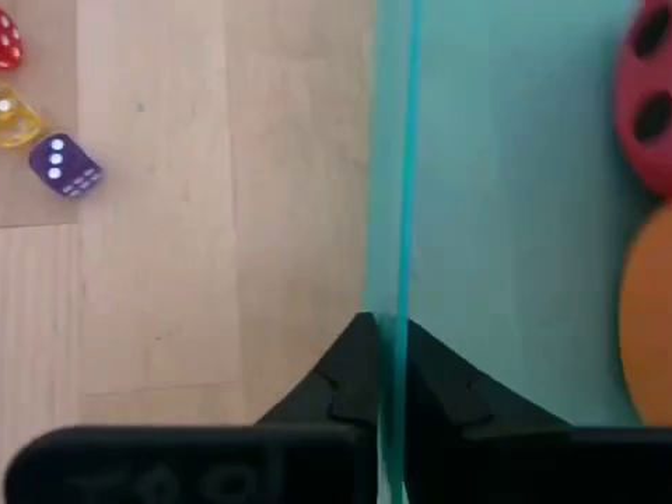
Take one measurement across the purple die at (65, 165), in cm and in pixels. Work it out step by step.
Actual size ≈ 1.4 cm
Opposite edges: (47, 184), (81, 149)
Size in the image = √((81 - 47)² + (184 - 149)²) = 49 px
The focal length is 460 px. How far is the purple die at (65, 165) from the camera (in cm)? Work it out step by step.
Depth = focal length × actual size / size in the image = 460 × 1.4 / 49 = 13.1 cm
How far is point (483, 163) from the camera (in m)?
0.162
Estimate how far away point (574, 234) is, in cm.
16.3
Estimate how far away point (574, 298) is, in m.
0.160
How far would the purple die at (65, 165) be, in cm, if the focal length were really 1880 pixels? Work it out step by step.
Depth = focal length × actual size / size in the image = 1880 × 1.4 / 49 = 53.7 cm
